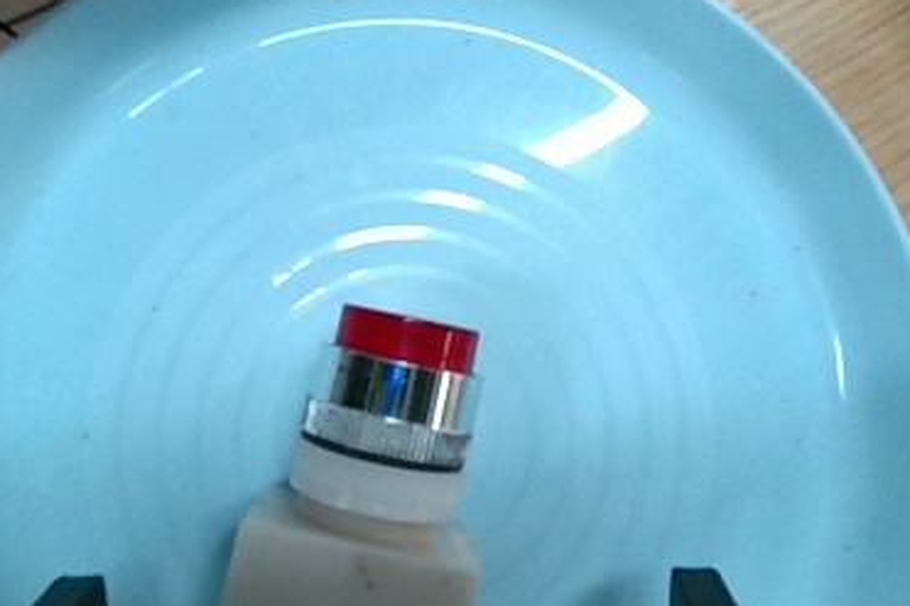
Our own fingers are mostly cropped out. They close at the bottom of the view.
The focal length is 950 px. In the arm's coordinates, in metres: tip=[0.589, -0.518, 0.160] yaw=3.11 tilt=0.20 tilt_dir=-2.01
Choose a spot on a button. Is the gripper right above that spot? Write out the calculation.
Button: pixel (374, 531)
Where the gripper would land: (394, 593)
Offset right in the picture: about -0.003 m
Offset up in the picture: about 0.011 m
Picture right, in the arm's axes = (cos(yaw), sin(yaw)) = (cos(3.11), sin(3.11)) = (-1.000, 0.032)
Picture up, in the arm's axes = (-sin(yaw), cos(yaw)) = (-0.032, -1.000)
Move = offset right * picture right + offset up * picture up = -0.003 * (-1.000, 0.032) + 0.011 * (-0.032, -1.000) = (0.003, -0.011) m
Target = tip + move = (0.589, -0.518) + (0.003, -0.011) = (0.592, -0.529) m
Distance to move = sqrt(0.003^2 + (-0.011)^2) = 0.011 m
Lined up (within 0.02 m)? 0.011 < 0.02, so yes
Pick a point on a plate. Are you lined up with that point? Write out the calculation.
Plate: pixel (6, 371)
Where the gripper would land: (394, 593)
Offset right in the picture: about -0.069 m
Offset up in the picture: about 0.039 m
Picture right, in the arm's axes = (cos(yaw), sin(yaw)) = (cos(3.11), sin(3.11)) = (-1.000, 0.032)
Picture up, in the arm's axes = (-sin(yaw), cos(yaw)) = (-0.032, -1.000)
Move = offset right * picture right + offset up * picture up = -0.069 * (-1.000, 0.032) + 0.039 * (-0.032, -1.000) = (0.068, -0.041) m
Target = tip + move = (0.589, -0.518) + (0.068, -0.041) = (0.657, -0.559) m
Distance to move = sqrt(0.068^2 + (-0.041)^2) = 0.079 m
Lined up (within 0.02 m)? 0.079 >= 0.02, so no
